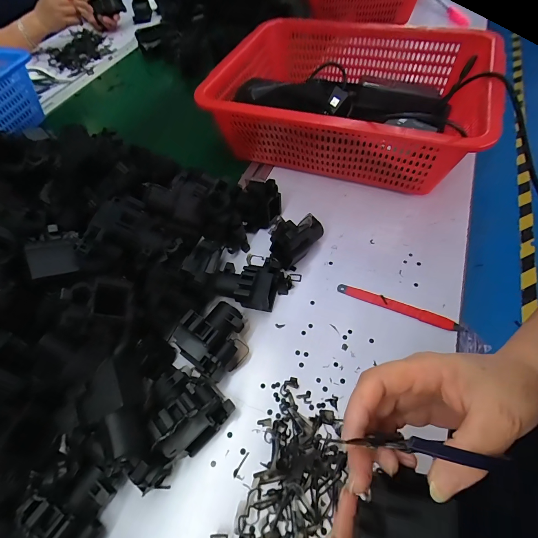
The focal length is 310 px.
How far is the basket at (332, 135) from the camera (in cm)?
49.0
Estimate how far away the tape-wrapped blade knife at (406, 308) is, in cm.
35.5
